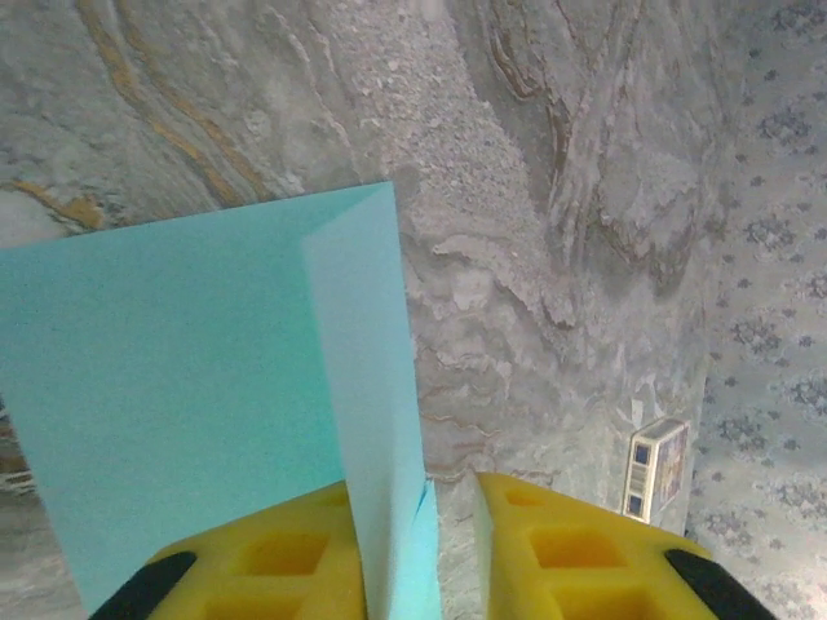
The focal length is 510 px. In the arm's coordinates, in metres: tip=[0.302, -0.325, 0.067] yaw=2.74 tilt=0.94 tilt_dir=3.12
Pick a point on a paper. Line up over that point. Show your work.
Paper: at (204, 367)
Going straight down, the gripper lands at: (287, 444)
Gap right in the picture ≈ -0.018 m
Gap up in the picture ≈ 0.022 m
Picture right, in the arm's axes = (cos(yaw), sin(yaw)) = (cos(2.74), sin(2.74)) = (-0.920, 0.391)
Picture up, in the arm's axes = (-sin(yaw), cos(yaw)) = (-0.391, -0.920)
Move = gap right · picture right + gap up · picture up = -0.018 · (-0.920, 0.391) + 0.022 · (-0.391, -0.920) = (0.008, -0.027) m
Goal = tip + move = (0.302, -0.325) + (0.008, -0.027) = (0.310, -0.352) m
Distance to move = √(0.008² + (-0.027)²) = 0.028 m
Lined up before the move (within 0.02 m)? 0.028 ≥ 0.02, so no
